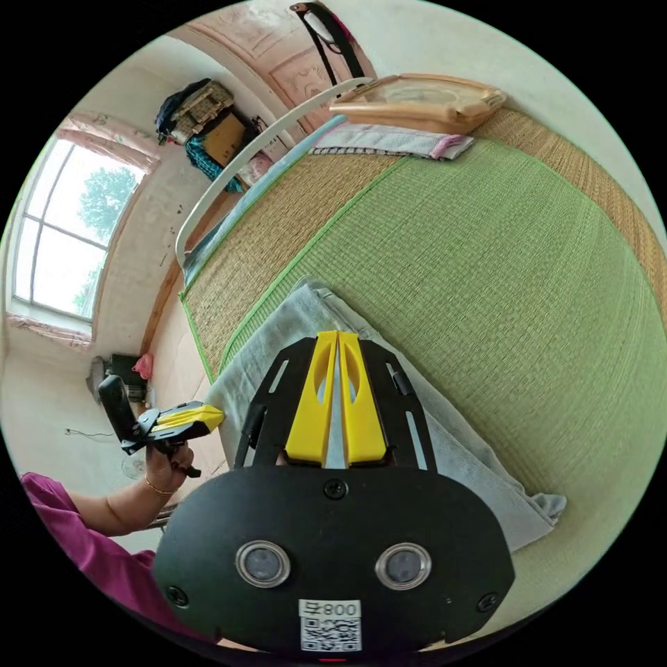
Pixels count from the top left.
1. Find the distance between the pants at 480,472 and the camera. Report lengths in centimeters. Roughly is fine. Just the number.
16
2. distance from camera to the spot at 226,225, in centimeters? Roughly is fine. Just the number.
51
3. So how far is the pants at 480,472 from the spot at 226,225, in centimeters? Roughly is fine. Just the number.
83
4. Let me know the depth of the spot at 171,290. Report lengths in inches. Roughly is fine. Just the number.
89
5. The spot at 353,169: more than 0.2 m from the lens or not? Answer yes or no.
yes
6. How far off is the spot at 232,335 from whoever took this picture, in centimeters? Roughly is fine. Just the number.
38
